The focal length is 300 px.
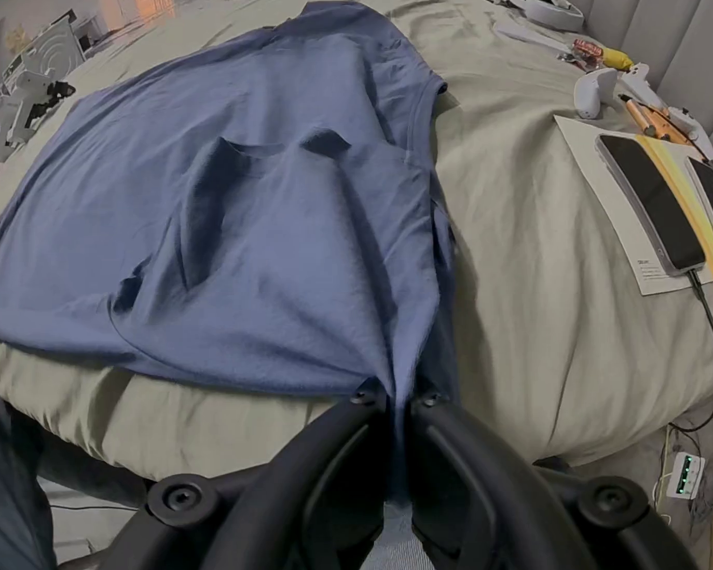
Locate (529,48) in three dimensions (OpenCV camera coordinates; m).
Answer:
(0.273, -0.391, 0.321)

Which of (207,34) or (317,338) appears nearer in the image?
(317,338)

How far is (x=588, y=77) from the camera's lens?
23.9 cm

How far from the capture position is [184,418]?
0.14 meters

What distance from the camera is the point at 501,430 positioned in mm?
130

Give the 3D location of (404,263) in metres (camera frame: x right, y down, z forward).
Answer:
(0.025, -0.011, 0.153)

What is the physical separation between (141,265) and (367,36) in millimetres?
384

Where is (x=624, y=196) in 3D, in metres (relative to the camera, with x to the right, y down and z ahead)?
(0.243, -0.077, 0.184)

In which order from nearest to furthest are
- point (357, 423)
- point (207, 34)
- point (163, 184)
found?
point (357, 423)
point (163, 184)
point (207, 34)

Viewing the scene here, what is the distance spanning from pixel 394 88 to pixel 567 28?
1.999 feet

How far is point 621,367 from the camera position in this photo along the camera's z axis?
0.13 meters

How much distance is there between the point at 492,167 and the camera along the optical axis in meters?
0.20

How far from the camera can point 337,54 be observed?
0.911ft

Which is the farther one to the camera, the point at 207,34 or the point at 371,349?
the point at 207,34

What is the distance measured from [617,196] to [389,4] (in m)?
0.58

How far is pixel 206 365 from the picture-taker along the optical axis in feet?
0.48

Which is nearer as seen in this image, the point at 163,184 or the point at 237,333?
the point at 237,333

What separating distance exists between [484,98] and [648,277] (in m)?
0.23

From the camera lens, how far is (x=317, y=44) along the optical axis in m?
0.30

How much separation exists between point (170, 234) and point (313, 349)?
0.13 metres

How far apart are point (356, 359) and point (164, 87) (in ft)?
1.48

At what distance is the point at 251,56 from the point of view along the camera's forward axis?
0.31m

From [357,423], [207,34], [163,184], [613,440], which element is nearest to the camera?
[357,423]
